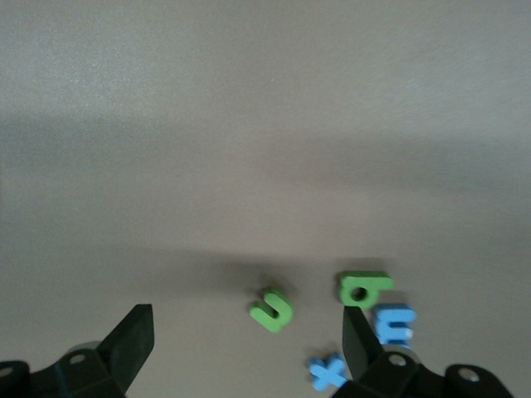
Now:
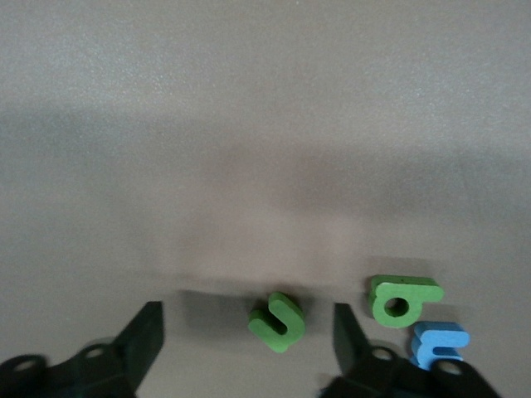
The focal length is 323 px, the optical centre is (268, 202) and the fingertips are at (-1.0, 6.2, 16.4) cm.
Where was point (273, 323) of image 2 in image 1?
[268, 310]
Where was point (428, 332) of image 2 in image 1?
[384, 311]
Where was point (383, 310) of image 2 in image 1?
[349, 297]
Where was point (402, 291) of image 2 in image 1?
[363, 282]
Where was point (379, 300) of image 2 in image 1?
[346, 290]
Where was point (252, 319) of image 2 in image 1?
[252, 307]
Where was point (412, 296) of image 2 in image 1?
[370, 285]
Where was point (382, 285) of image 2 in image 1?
[348, 279]
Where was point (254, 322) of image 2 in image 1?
[253, 309]
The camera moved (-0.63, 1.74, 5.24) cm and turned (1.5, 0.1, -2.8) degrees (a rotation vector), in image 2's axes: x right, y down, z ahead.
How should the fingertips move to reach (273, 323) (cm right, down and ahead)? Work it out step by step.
In image 1: (268, 310)
Lens distortion: small
Without the rotation = (268, 310) rotated by (-1.5, -0.1, 2.8) degrees = (262, 319)
Parallax in x = 262 − 273 = -11 px
Pixels from centre = 262 − 268 = -6 px
Depth = (focal length × move right − pixels from centre × move ahead) ÷ parallax = (323 × (-0.63) − (-6) × 5.24) ÷ (-11) = (-203.49 − (-31.44)) ÷ (-11) = -172.05 ÷ (-11) = 15.6 cm
Right of the camera = (x − centre x) × depth ÷ focal length = (273 − 268) × 15.6 ÷ 323 = 0.2 cm
Down from the camera = (y − centre y) × depth ÷ focal length = (323 − 202) × 15.6 ÷ 323 = 5.8 cm
Offset = (right, down, depth) − fingertips = (0.2, 5.8, 15.6) − (-1.0, 6.2, 16.4) = (1.2, -0.4, -0.8) cm
Is that point where the fingertips would close? yes
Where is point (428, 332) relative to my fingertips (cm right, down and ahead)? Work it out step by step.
In image 1: (384, 311)
Lens distortion: small
Without the rotation = (384, 311) rotated by (-1.5, -0.1, 2.8) degrees = (379, 326)
Parallax in x = 379 − 428 = -49 px
Pixels from centre = 379 − 268 = 111 px
Depth = (focal length × move right − pixels from centre × move ahead) ÷ parallax = (323 × (-0.63) − 111 × 5.24) ÷ (-49) = (-203.49 − 581.64) ÷ (-49) = -785.13 ÷ (-49) = 16.0 cm
Right of the camera = (x − centre x) × depth ÷ focal length = (428 − 268) × 16.0 ÷ 323 = 7.9 cm
Down from the camera = (y − centre y) × depth ÷ focal length = (332 − 202) × 16.0 ÷ 323 = 6.4 cm
Offset = (right, down, depth) − fingertips = (7.9, 6.4, 16.0) − (-1.0, 6.2, 16.4) = (8.9, 0.2, -0.4) cm
Is that point where the fingertips would close? no
